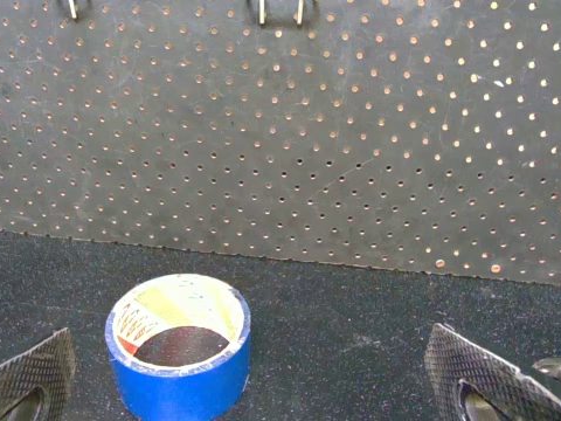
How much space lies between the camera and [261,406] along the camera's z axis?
23.8cm

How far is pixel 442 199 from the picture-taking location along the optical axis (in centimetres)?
34.3

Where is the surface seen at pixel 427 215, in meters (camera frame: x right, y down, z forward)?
(0.130, 0.005, 0.351)

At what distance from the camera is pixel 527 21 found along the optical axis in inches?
11.10

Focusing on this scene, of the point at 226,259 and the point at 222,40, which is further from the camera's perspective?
the point at 226,259

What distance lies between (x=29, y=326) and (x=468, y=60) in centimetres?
38.7

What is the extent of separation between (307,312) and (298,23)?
225 mm

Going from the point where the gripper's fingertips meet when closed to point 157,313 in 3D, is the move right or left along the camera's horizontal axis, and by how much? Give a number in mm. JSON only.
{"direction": "left", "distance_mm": 82}

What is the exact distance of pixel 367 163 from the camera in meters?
0.33

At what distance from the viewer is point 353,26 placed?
0.953ft

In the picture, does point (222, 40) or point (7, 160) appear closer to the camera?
point (222, 40)

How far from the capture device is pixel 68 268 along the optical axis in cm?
34.0

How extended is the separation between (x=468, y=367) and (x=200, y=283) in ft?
0.69

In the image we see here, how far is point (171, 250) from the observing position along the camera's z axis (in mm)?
376

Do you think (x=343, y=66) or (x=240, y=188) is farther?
(x=240, y=188)

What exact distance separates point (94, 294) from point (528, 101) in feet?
1.25

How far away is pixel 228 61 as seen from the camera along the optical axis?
1.013 ft

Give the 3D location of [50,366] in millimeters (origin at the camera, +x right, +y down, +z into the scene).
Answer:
(-51, 35, 81)

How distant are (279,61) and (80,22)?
0.17 meters

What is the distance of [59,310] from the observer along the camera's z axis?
0.967ft

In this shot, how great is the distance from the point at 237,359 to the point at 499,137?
0.866 feet

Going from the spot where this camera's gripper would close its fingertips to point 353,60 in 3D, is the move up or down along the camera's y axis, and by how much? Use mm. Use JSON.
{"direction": "up", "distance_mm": 147}

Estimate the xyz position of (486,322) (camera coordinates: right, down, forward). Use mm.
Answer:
(165, 90, 318)

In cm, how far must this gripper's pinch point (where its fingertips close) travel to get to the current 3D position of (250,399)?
16.9

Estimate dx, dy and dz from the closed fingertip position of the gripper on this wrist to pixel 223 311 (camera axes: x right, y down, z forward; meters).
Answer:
(-0.034, 0.042, 0.175)
